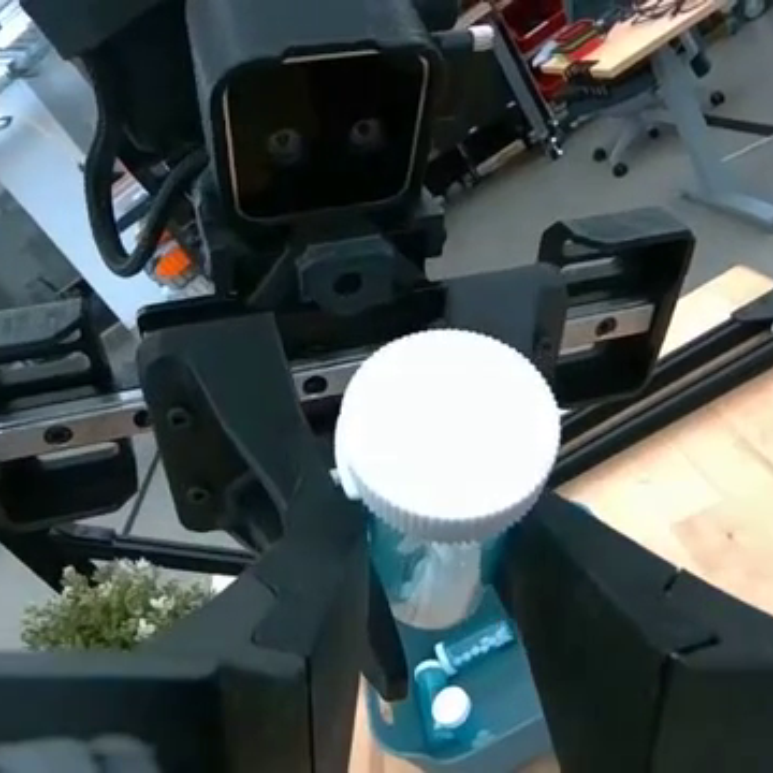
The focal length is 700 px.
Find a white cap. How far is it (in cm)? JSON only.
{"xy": [445, 432], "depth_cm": 8.1}
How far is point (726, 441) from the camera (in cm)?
58.7
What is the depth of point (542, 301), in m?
0.160
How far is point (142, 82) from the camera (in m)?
0.193
